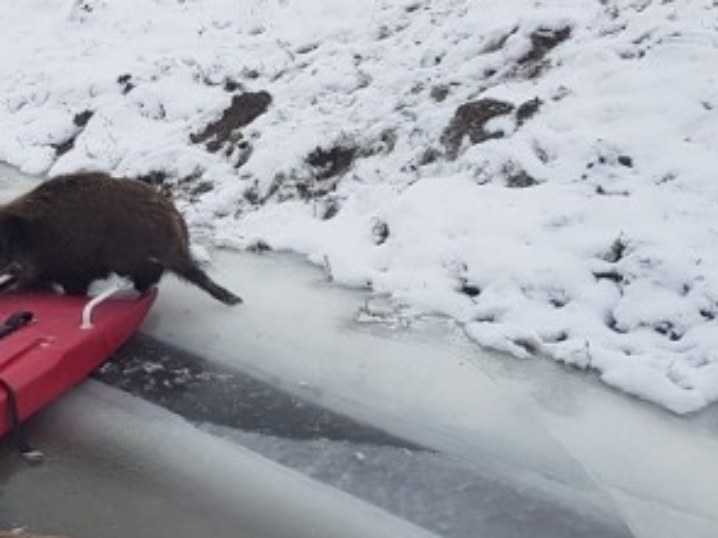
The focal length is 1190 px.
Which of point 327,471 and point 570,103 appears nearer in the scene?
point 327,471

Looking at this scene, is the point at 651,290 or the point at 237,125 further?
the point at 237,125

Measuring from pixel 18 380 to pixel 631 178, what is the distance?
3747mm

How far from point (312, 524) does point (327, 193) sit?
3499mm

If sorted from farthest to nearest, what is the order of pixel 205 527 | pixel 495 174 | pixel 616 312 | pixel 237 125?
pixel 237 125
pixel 495 174
pixel 616 312
pixel 205 527

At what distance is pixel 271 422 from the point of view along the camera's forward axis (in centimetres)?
547

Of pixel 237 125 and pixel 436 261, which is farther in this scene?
pixel 237 125

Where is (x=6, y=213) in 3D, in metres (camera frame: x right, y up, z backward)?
(-1.90, 0.30, -6.26)

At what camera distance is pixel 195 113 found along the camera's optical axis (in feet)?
29.7

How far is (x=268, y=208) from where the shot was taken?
7.80 meters

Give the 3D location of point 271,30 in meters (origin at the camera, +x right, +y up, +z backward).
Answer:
(-0.74, 2.00, -9.93)

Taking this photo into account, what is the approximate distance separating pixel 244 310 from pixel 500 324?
4.62 feet

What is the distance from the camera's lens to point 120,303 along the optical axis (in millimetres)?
6139

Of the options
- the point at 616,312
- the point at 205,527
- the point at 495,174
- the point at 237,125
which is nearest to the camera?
the point at 205,527

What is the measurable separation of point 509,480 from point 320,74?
4700 mm

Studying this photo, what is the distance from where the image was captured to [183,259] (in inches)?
251

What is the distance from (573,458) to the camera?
17.1 ft

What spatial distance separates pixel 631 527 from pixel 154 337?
271 centimetres

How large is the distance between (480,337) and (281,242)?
1.71 meters

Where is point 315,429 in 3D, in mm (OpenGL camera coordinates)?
(-205, -725, -5408)

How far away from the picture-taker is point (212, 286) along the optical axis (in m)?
6.49

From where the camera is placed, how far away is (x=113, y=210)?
246 inches

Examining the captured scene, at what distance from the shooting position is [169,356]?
6.10 metres
